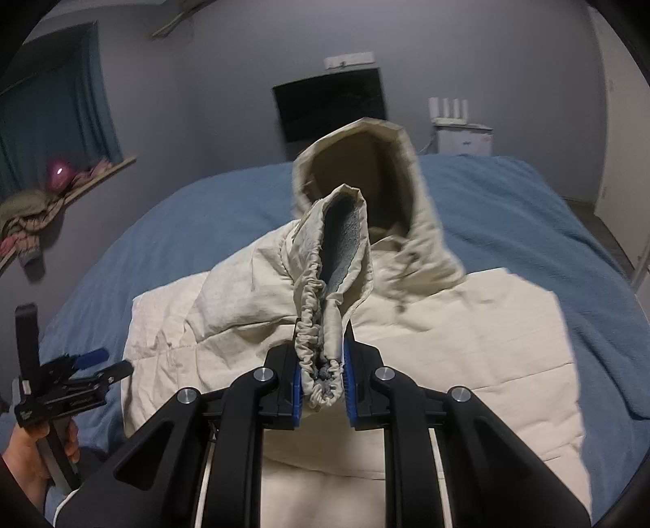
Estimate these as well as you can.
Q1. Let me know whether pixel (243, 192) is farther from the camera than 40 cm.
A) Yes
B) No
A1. A) Yes

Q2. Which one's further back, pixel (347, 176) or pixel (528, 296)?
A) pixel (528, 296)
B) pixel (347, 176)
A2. B) pixel (347, 176)

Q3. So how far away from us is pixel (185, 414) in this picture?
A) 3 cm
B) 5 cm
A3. B) 5 cm

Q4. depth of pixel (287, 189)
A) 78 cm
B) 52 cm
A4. A) 78 cm

